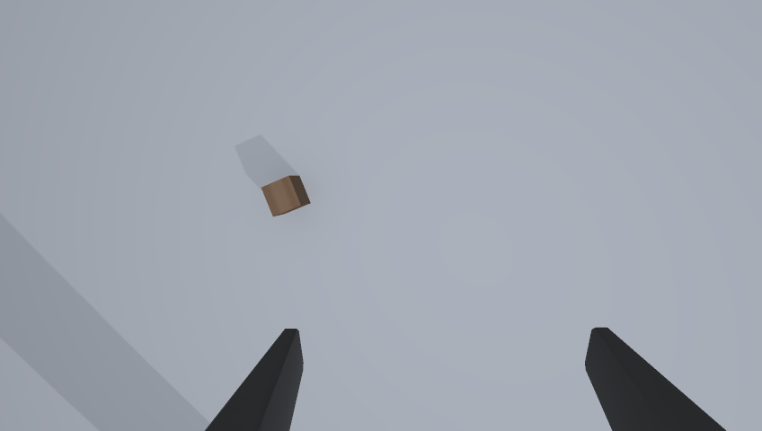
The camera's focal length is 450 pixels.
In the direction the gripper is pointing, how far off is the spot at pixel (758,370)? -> 12.9 cm
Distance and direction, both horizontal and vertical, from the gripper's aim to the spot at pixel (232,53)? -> 13.2 cm to the left, 5.3 cm up
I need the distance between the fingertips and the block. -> 20.2 cm
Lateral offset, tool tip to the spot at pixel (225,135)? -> 13.9 cm to the left
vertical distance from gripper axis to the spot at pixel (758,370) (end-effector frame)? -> 12.6 cm down
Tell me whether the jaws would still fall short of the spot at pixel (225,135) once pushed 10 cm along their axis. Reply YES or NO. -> YES
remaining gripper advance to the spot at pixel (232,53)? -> 23.9 cm
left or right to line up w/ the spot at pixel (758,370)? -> right
